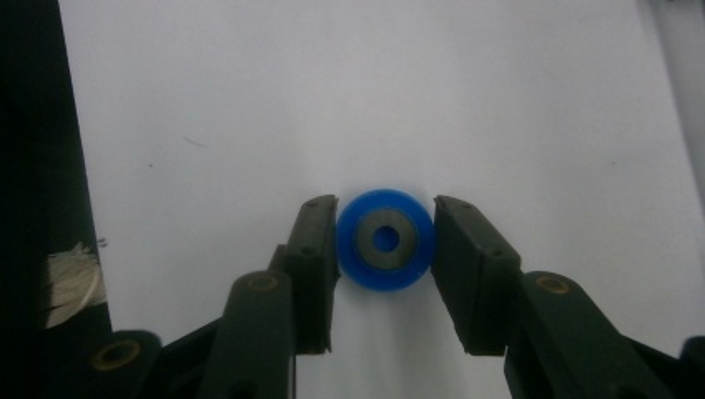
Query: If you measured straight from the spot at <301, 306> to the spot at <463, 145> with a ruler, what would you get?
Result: about 3.0 inches
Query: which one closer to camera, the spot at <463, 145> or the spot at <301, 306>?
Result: the spot at <301, 306>
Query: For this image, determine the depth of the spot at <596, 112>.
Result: about 4.7 inches
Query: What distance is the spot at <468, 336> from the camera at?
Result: about 2.9 inches
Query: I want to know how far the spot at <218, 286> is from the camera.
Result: about 4.6 inches
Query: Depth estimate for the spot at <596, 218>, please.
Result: about 4.6 inches
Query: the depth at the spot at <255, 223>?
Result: about 4.6 inches
